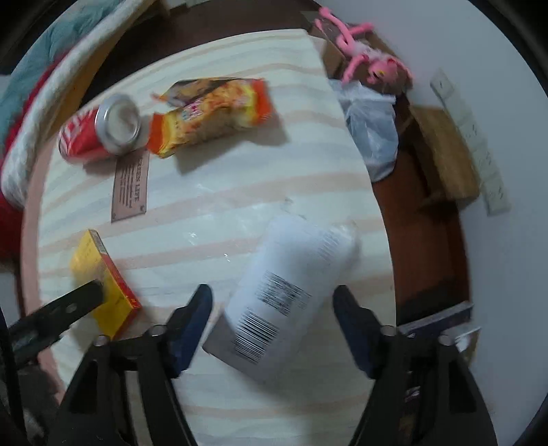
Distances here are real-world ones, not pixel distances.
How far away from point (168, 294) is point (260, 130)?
15.9 cm

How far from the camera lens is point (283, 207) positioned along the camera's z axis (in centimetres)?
15.7

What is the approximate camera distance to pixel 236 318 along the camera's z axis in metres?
0.114

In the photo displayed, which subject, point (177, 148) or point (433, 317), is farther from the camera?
point (433, 317)

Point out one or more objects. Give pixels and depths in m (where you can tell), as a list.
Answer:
- yellow box (117,300): 0.144 m
- can (99,130)
- pink plush toy (360,51)
- wrapper (216,113): 0.137 m
- cardboard box (442,151): 0.389 m
- plastic bag (370,134): 0.536 m

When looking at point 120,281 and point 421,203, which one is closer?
point 120,281

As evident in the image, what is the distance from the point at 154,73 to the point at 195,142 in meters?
0.189

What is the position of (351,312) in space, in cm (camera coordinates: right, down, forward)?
(3.7, 3.7, 8.9)

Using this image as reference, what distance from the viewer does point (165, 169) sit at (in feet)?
0.564

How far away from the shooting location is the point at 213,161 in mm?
168

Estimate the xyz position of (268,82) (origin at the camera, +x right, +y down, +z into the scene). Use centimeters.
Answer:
(-0.4, -15.5, 17.8)

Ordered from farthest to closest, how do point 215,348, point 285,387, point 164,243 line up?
point 164,243 > point 285,387 > point 215,348

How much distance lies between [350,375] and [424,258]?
605 mm

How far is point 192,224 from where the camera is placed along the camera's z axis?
0.161 meters

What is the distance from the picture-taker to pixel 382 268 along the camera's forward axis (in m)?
0.147

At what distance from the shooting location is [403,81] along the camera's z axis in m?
0.492

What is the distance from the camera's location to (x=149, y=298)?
15.5 cm

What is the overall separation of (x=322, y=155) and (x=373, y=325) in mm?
133
